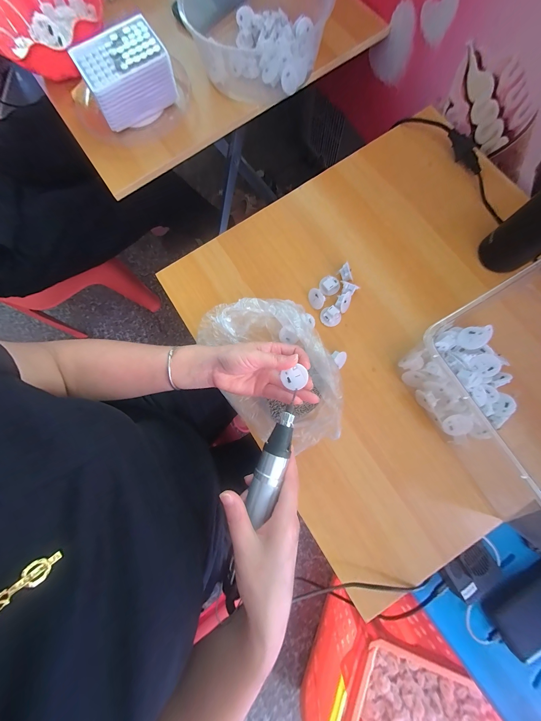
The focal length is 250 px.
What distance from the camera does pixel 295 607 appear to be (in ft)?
2.674

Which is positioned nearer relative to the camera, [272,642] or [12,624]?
[12,624]

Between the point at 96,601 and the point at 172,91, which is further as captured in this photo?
the point at 172,91

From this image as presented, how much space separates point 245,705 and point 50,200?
3.024ft

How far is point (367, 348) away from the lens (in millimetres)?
392

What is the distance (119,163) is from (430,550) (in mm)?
789

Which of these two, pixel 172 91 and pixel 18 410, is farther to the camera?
pixel 172 91

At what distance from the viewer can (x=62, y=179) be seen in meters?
0.603

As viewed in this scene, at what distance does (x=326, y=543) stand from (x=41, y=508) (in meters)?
0.335

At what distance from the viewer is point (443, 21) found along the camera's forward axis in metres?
0.439

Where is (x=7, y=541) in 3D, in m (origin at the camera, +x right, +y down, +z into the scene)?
(-0.166, 0.114, 0.155)

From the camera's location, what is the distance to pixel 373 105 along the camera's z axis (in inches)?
36.00

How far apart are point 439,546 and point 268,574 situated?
0.871 ft

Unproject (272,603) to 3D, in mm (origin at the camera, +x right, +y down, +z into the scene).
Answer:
(2, 205, 208)

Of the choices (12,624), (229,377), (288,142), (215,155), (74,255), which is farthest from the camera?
(288,142)

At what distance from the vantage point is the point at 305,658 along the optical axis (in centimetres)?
81.4

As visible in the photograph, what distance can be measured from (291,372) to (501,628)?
54.9 centimetres

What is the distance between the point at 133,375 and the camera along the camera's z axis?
0.307 m

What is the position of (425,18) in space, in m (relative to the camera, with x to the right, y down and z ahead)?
(0.285, -0.629, 0.452)

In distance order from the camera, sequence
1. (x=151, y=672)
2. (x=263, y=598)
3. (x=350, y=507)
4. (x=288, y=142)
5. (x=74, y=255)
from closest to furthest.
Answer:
1. (x=151, y=672)
2. (x=263, y=598)
3. (x=350, y=507)
4. (x=74, y=255)
5. (x=288, y=142)

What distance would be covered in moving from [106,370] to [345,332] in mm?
338

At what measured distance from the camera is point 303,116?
0.962m

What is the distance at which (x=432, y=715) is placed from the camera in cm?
74.6
